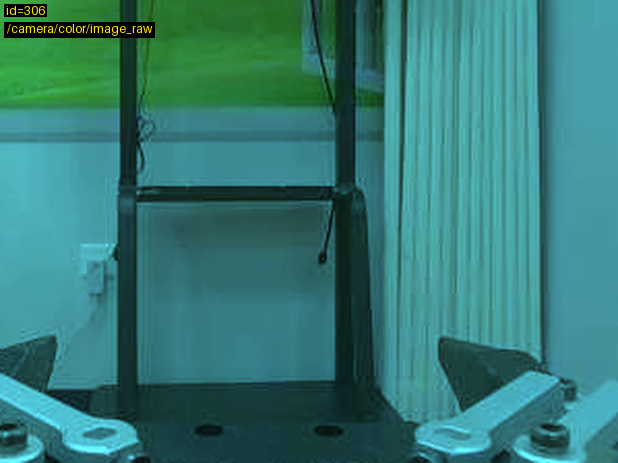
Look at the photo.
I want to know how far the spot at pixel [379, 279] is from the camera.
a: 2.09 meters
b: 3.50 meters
a
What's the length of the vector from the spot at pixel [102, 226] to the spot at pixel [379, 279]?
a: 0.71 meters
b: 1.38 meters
a
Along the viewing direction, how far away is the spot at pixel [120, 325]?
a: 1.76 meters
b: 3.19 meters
a
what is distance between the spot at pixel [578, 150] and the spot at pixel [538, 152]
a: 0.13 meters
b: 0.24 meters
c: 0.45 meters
a
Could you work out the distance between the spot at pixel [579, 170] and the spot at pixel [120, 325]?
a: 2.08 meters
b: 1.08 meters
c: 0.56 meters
b
